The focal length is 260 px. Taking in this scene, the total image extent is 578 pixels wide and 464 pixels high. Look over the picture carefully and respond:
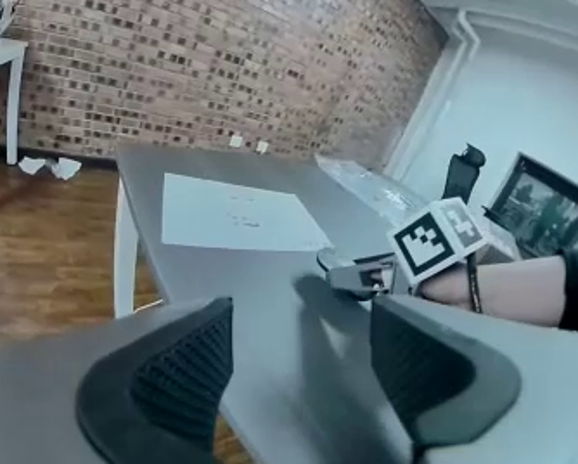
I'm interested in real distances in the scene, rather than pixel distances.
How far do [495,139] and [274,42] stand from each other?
249.1cm

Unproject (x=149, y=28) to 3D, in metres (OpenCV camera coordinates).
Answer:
(-0.866, -1.167, 1.157)

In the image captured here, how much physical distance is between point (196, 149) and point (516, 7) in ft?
9.800

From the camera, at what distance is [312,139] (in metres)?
2.393

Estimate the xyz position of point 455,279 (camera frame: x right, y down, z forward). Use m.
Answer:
(0.174, 0.057, 0.251)

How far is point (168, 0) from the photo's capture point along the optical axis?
3.575ft

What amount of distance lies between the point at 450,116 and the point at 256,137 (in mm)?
2254

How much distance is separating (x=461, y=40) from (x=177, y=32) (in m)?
2.978

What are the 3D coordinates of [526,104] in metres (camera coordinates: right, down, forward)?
(2.506, -1.203, 1.895)

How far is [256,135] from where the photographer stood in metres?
2.063

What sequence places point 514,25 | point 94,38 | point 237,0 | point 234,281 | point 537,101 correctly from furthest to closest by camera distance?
1. point 537,101
2. point 514,25
3. point 237,0
4. point 94,38
5. point 234,281

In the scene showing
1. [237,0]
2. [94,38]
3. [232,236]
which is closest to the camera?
[232,236]

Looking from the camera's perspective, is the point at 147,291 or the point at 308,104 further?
the point at 308,104

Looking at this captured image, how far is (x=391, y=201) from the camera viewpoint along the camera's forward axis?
3.005 feet

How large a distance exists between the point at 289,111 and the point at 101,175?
5.087 feet

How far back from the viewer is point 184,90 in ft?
5.028

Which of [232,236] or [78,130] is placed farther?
[78,130]

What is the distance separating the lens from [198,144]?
73.06 inches

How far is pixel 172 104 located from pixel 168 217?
5.064ft

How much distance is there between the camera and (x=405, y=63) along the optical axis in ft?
7.644

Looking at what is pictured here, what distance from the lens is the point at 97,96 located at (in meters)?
1.273

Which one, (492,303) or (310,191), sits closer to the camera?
(492,303)

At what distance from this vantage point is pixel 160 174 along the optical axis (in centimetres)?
49.0
